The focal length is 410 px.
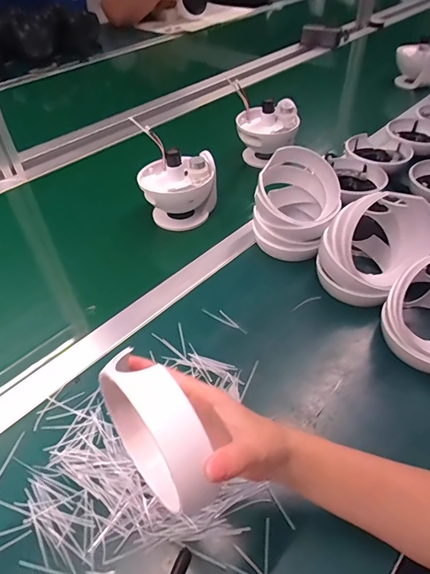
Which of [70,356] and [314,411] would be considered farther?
[70,356]

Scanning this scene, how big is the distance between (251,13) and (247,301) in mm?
1717

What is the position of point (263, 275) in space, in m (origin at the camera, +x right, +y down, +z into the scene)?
(0.068, -0.016, 0.571)

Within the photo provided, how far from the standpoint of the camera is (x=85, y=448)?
40.0 cm

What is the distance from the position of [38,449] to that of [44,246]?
2.044 ft

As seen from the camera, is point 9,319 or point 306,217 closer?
point 306,217

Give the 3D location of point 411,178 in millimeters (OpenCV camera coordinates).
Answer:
(343, -189, 710)

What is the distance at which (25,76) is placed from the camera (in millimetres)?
1288

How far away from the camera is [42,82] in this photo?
1.347 metres

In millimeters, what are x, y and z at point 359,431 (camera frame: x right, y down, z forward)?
(149, 148, 419)

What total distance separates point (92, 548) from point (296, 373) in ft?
0.845

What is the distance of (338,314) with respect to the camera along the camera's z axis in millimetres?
530

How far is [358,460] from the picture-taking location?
0.311 m

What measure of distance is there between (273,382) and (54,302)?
0.742 m

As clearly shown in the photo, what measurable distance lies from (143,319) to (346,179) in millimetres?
453

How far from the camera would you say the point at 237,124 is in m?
0.775

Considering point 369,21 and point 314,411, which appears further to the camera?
point 369,21

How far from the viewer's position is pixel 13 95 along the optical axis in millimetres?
1359

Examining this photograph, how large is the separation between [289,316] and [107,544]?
1.030 feet

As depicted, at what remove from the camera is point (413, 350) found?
1.471 feet

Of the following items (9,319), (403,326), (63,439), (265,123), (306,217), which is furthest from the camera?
(9,319)

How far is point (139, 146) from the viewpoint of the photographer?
0.812 m

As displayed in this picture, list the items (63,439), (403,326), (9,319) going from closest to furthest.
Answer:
(63,439) → (403,326) → (9,319)
